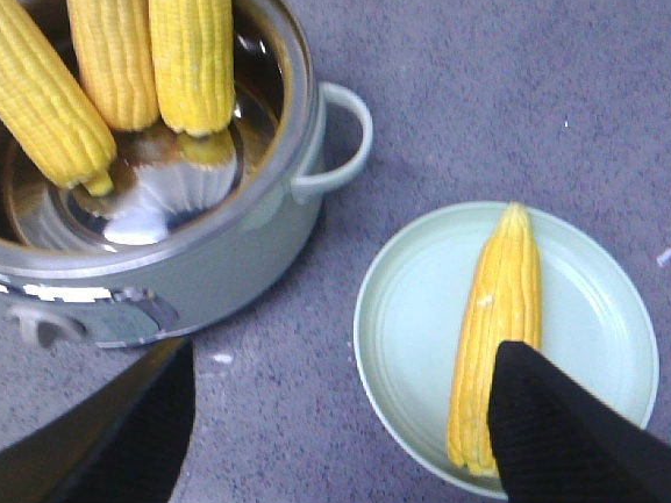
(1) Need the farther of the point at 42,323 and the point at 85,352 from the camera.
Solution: It would be the point at 85,352.
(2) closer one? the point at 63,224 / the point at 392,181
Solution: The point at 63,224, it seems.
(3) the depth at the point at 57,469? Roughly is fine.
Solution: The depth is 7 centimetres.
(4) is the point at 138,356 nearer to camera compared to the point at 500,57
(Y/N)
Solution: Y
